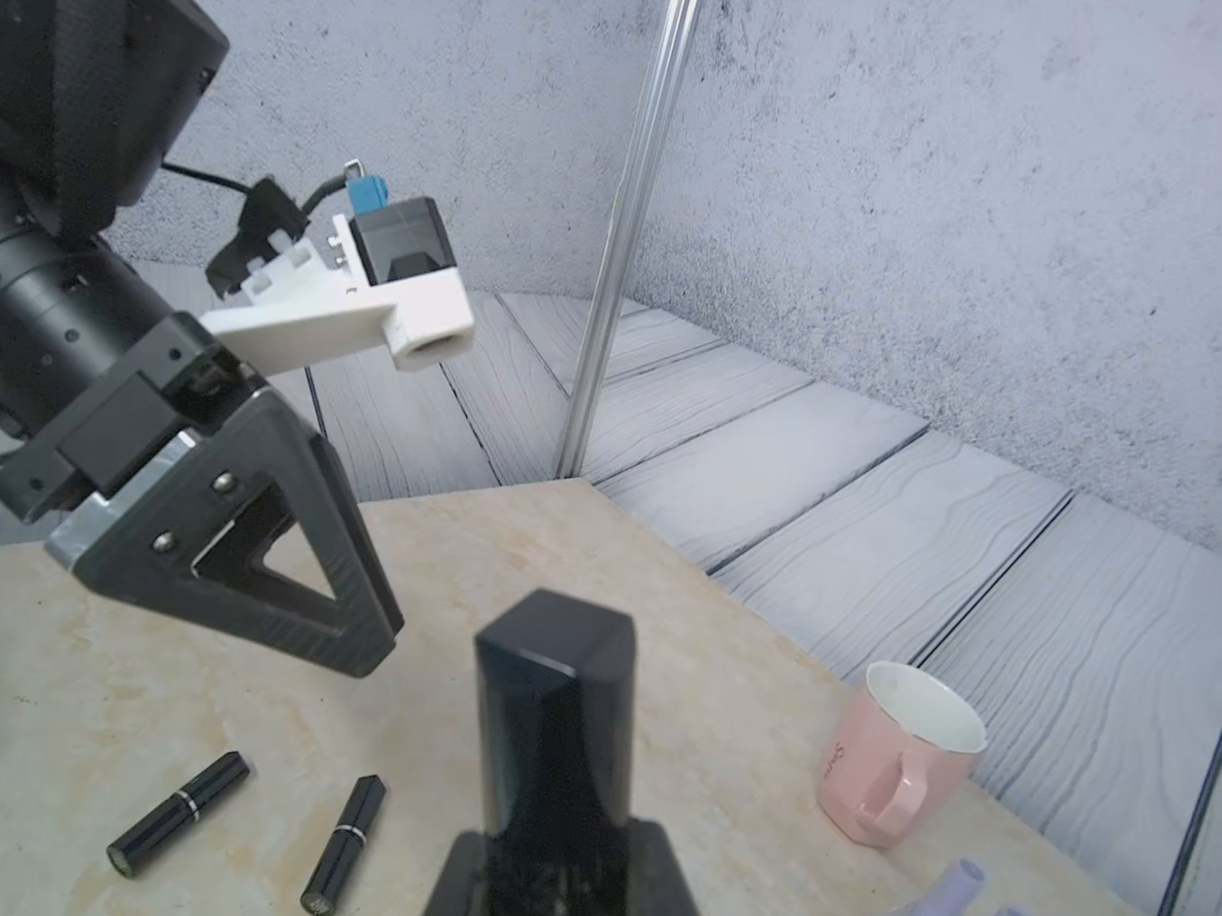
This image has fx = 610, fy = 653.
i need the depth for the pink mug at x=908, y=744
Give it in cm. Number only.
39.8
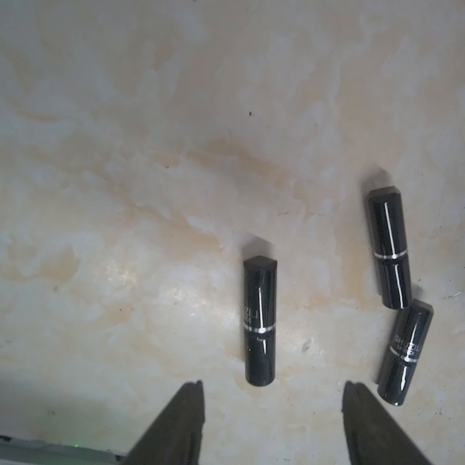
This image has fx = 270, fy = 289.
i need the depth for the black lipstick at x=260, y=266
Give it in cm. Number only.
15.3
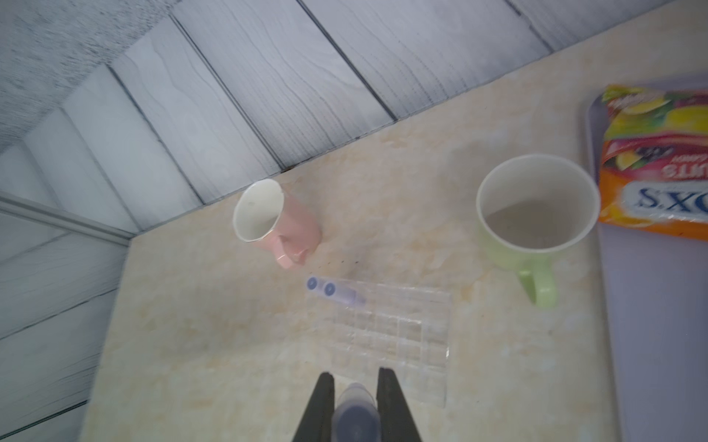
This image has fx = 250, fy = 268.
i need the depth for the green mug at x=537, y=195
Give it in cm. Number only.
24.7
